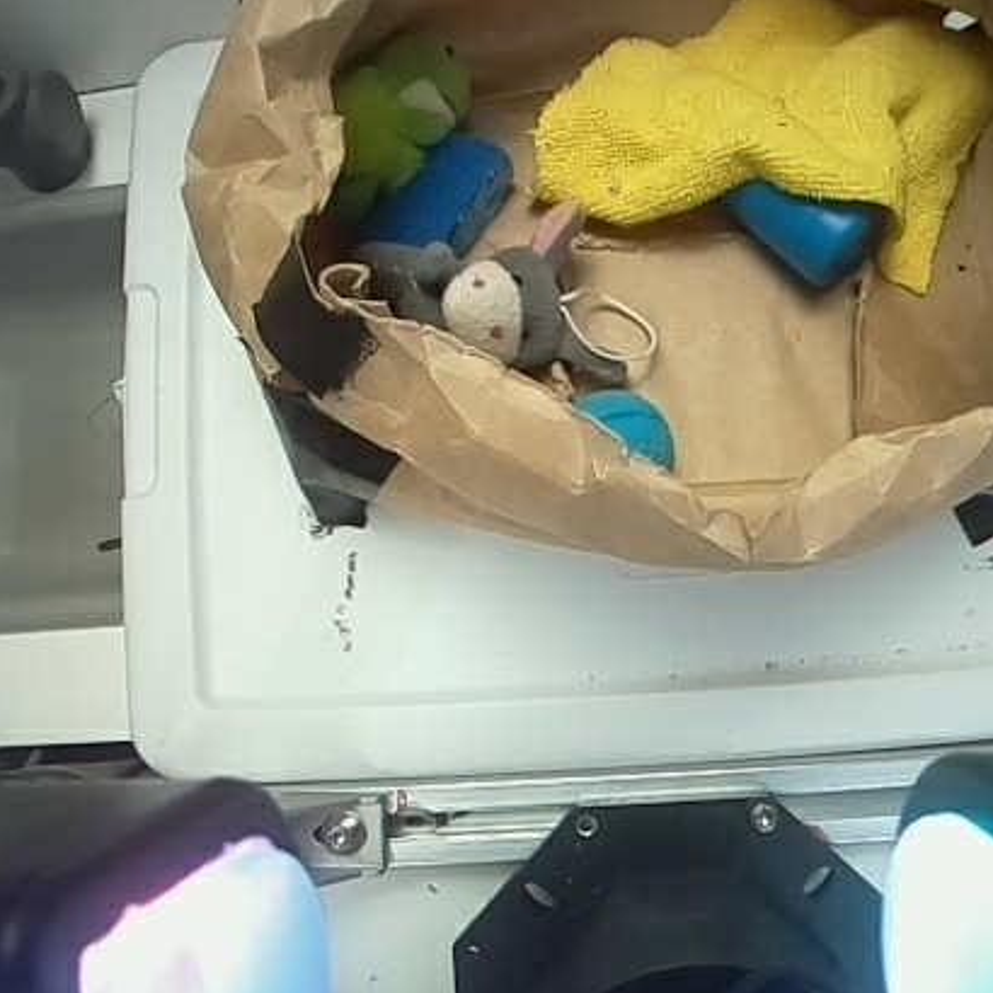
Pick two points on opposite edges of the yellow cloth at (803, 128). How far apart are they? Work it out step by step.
Physical size ≈ 14.0 cm
Opposite edges: (580, 73), (963, 168)
Apparent size = √((963 − 580)² + (168 − 73)²) = 395 px
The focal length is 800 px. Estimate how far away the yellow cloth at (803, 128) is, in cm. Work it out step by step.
Depth = focal length × physical size / apparent size = 800 × 14.0 / 395 = 28.4 cm
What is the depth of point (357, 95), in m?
0.264
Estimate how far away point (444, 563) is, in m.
0.292
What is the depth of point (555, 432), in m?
0.165
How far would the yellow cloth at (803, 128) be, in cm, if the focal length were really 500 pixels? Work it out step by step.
Depth = focal length × physical size / apparent size = 500 × 14.0 / 395 = 17.7 cm
